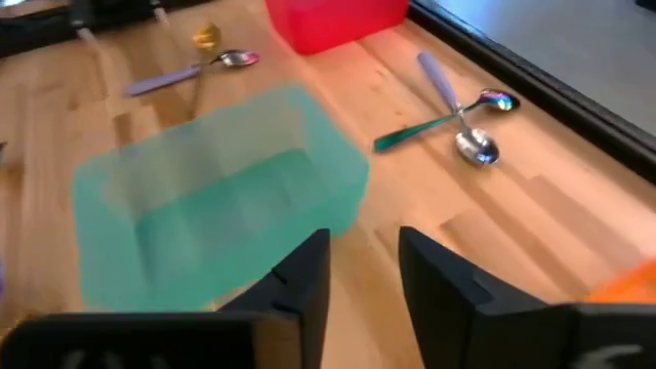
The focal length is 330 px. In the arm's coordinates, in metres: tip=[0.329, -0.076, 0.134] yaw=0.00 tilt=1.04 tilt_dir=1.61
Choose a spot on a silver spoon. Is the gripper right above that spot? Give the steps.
Silver spoon: at (477, 147)
Spot straight below the gripper: (364, 346)
Offset right in the image ≈ 0.115 m
Offset up in the image ≈ 0.170 m
Image right, in the arm's axes = (cos(yaw), sin(yaw)) = (cos(0.00), sin(0.00)) = (1.000, 0.000)
Image up, in the arm's axes = (-sin(yaw), cos(yaw)) = (0.000, 1.000)
Move = offset right × image right + offset up × image up = 0.115 × (1.000, 0.000) + 0.170 × (0.000, 1.000) = (0.115, 0.170) m
Target = tip + move = (0.329, -0.076) + (0.115, 0.170) = (0.444, 0.094) m
Distance to move = √(0.115² + 0.170²) = 0.205 m
Lined up (within 0.02 m)? 0.205 ≥ 0.02, so no
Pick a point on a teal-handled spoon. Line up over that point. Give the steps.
Teal-handled spoon: at (495, 98)
Spot straight below the gripper: (364, 346)
Offset right in the image ≈ 0.148 m
Offset up in the image ≈ 0.231 m
Image right, in the arm's axes = (cos(yaw), sin(yaw)) = (cos(0.00), sin(0.00)) = (1.000, 0.000)
Image up, in the arm's axes = (-sin(yaw), cos(yaw)) = (0.000, 1.000)
Move = offset right × image right + offset up × image up = 0.148 × (1.000, 0.000) + 0.231 × (0.000, 1.000) = (0.148, 0.231) m
Target = tip + move = (0.329, -0.076) + (0.148, 0.231) = (0.477, 0.155) m
Distance to move = √(0.148² + 0.231²) = 0.274 m
Lined up before moving (within 0.02 m)? 0.274 ≥ 0.02, so no
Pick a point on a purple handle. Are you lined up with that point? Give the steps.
Purple handle: at (149, 85)
Spot straight below the gripper: (364, 346)
Offset right in the image ≈ -0.246 m
Offset up in the image ≈ 0.290 m
Image right, in the arm's axes = (cos(yaw), sin(yaw)) = (cos(0.00), sin(0.00)) = (1.000, 0.000)
Image up, in the arm's axes = (-sin(yaw), cos(yaw)) = (0.000, 1.000)
Move = offset right × image right + offset up × image up = -0.246 × (1.000, 0.000) + 0.290 × (0.000, 1.000) = (-0.246, 0.290) m
Target = tip + move = (0.329, -0.076) + (-0.246, 0.290) = (0.083, 0.214) m
Distance to move = √((-0.246)² + 0.290²) = 0.380 m
Lined up (within 0.02 m)? 0.380 ≥ 0.02, so no
